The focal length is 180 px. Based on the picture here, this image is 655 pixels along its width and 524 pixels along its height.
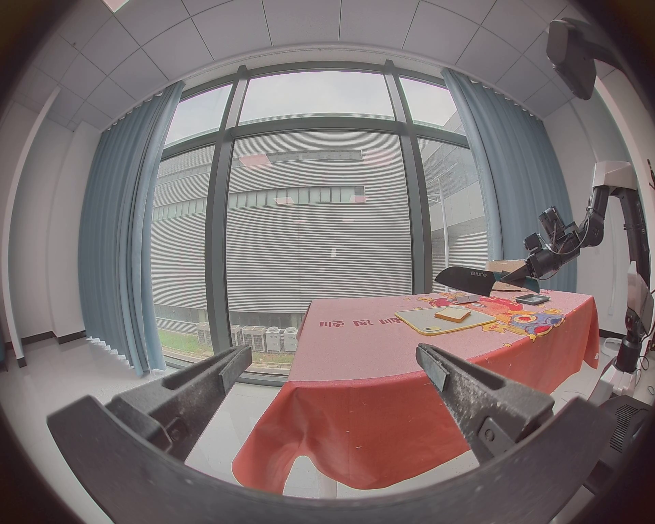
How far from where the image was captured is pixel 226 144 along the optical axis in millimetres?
1115

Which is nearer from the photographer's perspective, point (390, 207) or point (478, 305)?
point (478, 305)

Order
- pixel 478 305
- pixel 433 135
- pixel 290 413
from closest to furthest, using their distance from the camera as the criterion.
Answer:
pixel 290 413
pixel 478 305
pixel 433 135

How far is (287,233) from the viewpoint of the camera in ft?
4.050

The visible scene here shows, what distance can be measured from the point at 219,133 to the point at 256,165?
0.407 meters

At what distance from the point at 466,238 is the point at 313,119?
1552 mm

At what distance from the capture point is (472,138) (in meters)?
1.050

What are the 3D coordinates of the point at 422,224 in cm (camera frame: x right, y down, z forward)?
(63.2, -24.7, 109.3)

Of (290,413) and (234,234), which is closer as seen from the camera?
(290,413)

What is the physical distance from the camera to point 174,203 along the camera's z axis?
3.911ft

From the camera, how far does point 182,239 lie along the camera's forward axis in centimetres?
119.2

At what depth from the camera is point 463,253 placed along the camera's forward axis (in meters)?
1.226

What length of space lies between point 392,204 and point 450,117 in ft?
3.958

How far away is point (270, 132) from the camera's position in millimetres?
1198

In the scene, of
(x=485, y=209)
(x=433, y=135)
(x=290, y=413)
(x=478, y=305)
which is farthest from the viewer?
(x=433, y=135)

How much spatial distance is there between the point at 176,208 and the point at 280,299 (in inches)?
46.37

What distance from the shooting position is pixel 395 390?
21.3cm

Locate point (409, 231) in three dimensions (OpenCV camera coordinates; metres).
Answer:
(0.604, -0.222, 1.248)

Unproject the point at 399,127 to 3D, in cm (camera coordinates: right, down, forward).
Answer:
(59.6, -110.8, 120.5)

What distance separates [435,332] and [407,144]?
1.368 metres

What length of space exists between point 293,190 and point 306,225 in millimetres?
281

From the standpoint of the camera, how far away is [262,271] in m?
1.235

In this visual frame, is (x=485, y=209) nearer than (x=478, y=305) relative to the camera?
No
